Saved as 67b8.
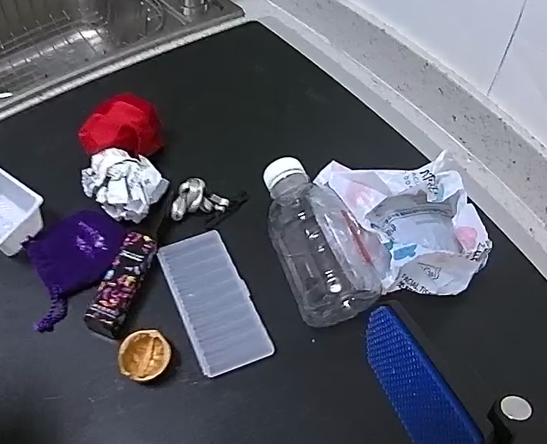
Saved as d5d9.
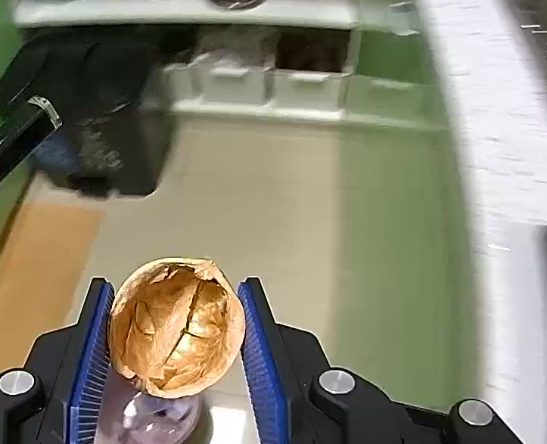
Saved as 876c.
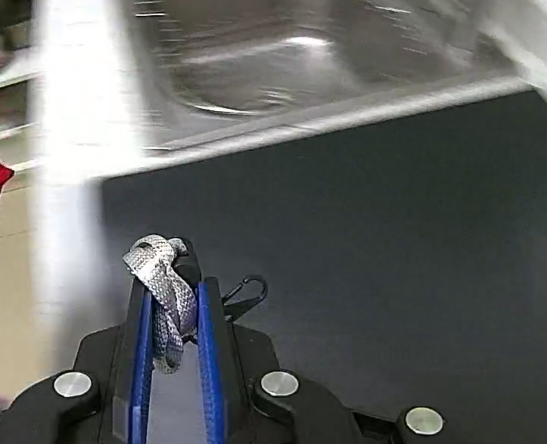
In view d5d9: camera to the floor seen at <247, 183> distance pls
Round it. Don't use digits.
one hundred thirty centimetres

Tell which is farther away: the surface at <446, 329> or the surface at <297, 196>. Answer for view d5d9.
the surface at <297, 196>

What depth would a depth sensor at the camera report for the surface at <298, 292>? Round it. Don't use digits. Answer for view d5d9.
one hundred thirteen centimetres

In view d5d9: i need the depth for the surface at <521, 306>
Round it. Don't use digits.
twenty-four centimetres

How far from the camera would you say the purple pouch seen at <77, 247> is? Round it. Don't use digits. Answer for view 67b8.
thirty-three centimetres

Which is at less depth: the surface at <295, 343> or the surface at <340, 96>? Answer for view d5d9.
the surface at <295, 343>

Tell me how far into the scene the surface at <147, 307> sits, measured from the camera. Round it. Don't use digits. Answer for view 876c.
ten centimetres

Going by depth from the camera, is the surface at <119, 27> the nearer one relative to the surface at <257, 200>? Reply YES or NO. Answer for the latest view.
NO

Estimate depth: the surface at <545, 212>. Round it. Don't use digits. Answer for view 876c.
thirty-three centimetres

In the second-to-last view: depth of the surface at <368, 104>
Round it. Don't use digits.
eighty-seven centimetres

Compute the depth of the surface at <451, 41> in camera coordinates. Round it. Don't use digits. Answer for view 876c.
forty-five centimetres

